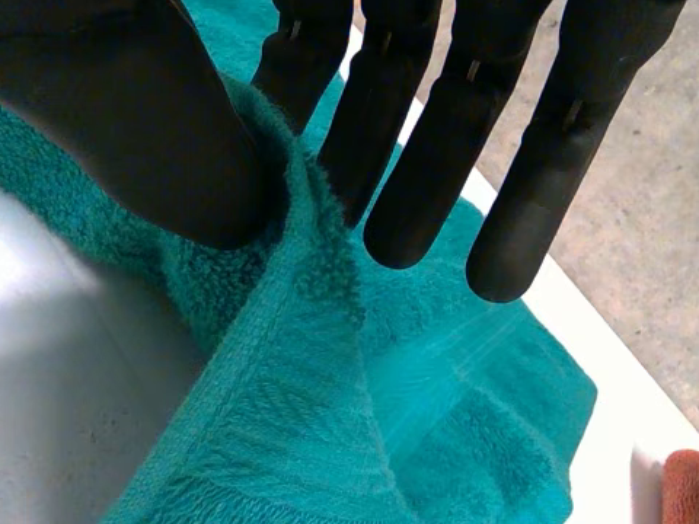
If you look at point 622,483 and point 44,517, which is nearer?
point 44,517

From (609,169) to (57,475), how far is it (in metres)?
0.589

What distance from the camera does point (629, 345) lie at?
607 mm

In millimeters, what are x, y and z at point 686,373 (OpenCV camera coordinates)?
(339, 113, 586)

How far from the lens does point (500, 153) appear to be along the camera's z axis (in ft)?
2.114

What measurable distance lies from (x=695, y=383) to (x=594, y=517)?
0.362 meters

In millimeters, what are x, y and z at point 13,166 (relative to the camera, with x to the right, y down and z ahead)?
(-102, -29, 170)

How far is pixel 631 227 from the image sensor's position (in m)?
0.592

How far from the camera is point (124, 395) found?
153 millimetres

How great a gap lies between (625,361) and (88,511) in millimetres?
545

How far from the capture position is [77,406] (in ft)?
0.467

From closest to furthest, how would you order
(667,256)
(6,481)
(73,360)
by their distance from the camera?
(6,481) < (73,360) < (667,256)

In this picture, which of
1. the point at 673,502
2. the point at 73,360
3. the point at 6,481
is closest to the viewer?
the point at 6,481

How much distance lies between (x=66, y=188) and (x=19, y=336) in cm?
5.1

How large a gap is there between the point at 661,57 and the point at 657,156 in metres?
0.092

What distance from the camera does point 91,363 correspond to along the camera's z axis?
15.2cm

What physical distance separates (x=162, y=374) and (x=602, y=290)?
551 mm

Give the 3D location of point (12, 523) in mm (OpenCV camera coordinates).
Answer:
(-72, 56, 117)

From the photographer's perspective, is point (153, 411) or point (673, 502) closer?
point (153, 411)

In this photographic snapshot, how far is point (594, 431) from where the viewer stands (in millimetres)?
375

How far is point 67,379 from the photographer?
145 mm

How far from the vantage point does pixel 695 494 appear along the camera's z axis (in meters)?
0.326

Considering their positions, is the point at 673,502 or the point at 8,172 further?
the point at 673,502
